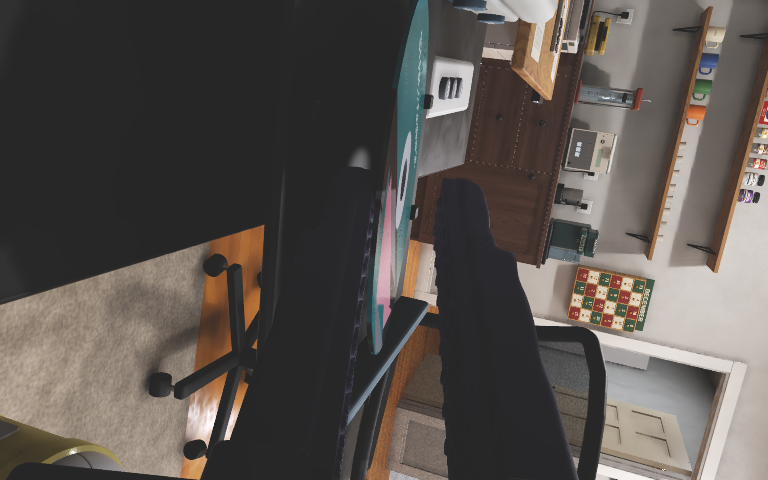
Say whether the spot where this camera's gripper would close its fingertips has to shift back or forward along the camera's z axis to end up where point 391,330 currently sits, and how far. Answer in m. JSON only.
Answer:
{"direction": "forward", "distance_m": 0.092}

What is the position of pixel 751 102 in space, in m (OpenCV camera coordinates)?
(2.033, -0.760, 3.372)

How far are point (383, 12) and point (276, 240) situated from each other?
0.286 feet

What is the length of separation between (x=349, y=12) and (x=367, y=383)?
12.3cm

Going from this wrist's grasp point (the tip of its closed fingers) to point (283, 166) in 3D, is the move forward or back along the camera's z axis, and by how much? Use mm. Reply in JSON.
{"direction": "back", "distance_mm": 21}

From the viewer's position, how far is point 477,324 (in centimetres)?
10.6

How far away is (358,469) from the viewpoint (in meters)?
1.322

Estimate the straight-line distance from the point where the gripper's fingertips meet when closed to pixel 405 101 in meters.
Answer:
0.031

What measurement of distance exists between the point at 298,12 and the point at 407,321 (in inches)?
6.34

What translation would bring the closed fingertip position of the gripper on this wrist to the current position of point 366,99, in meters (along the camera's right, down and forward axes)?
(-0.012, -0.034, 0.026)

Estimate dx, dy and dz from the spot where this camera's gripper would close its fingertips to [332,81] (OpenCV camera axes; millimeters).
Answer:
(-20, -32, -3)

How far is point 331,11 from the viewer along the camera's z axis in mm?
156

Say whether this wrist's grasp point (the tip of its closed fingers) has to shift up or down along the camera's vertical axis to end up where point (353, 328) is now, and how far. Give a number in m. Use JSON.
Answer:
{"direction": "down", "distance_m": 0.026}

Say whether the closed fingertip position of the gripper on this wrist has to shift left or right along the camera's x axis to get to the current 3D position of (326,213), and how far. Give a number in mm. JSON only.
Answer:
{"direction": "left", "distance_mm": 19}

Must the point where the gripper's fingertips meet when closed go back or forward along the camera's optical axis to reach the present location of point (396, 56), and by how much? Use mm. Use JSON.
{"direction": "forward", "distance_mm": 47}

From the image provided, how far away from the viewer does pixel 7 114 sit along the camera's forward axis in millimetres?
102

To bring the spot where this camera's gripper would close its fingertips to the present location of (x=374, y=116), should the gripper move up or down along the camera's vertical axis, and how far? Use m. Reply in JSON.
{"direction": "up", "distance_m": 0.031}

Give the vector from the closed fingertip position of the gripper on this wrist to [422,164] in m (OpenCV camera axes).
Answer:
(0.019, -0.038, 0.225)

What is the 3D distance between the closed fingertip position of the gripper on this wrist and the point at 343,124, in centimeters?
3.1

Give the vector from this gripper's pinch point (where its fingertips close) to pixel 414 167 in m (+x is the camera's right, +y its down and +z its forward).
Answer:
(0.007, -0.020, 0.087)
